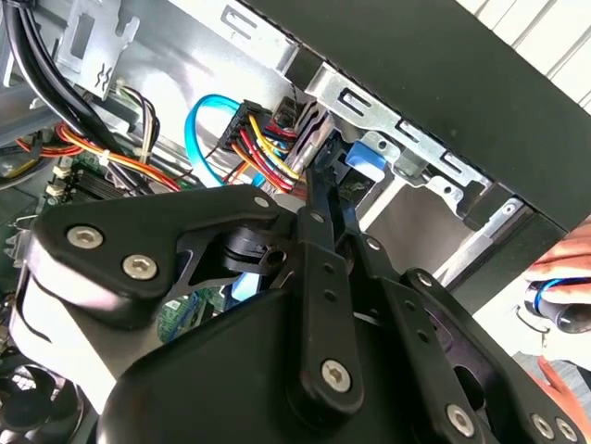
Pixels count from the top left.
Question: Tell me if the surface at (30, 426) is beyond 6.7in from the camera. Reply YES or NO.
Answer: YES

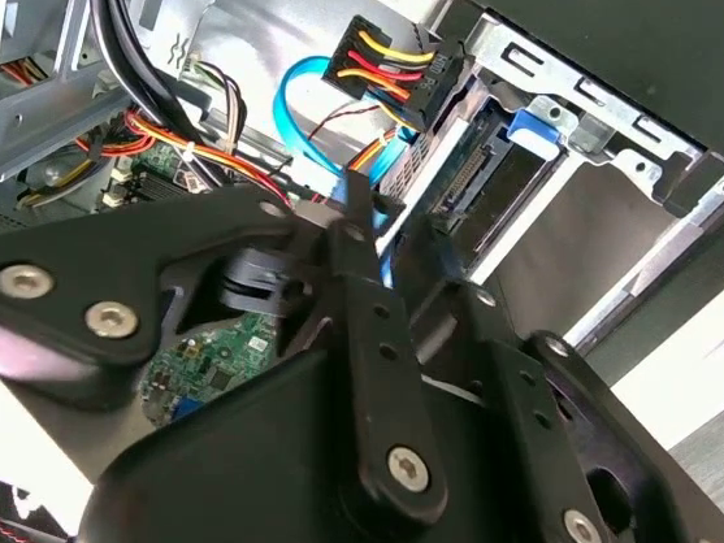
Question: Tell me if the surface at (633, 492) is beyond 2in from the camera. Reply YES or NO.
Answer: YES

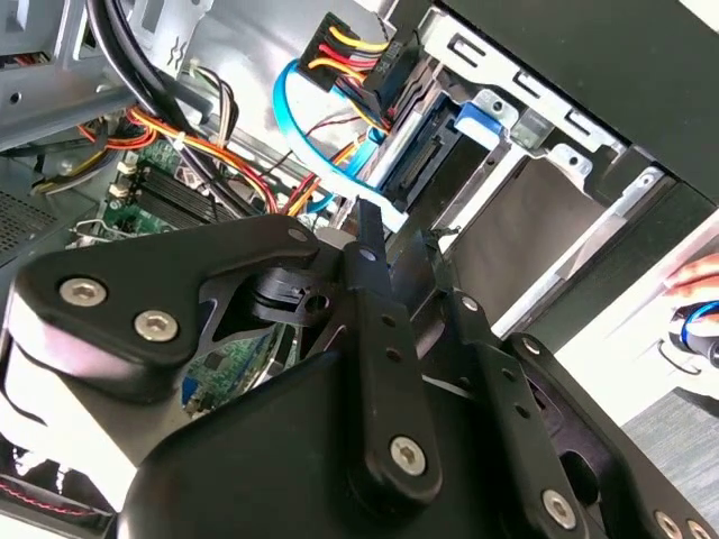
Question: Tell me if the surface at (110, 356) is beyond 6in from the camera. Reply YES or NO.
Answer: NO

